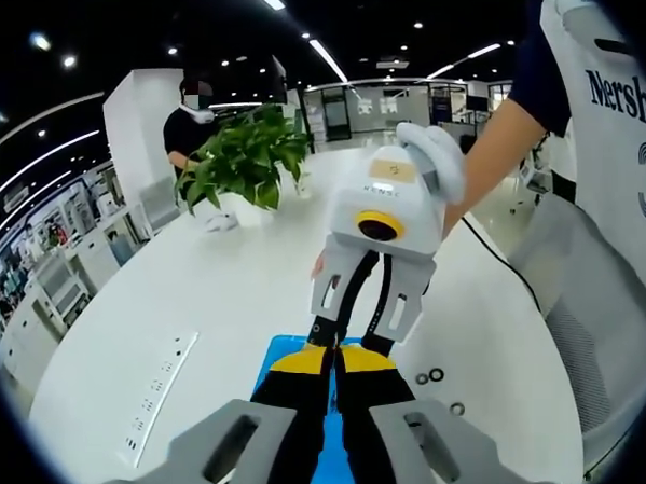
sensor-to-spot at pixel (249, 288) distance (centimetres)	42.2
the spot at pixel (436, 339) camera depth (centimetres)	25.7
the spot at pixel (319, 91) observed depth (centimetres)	519.8
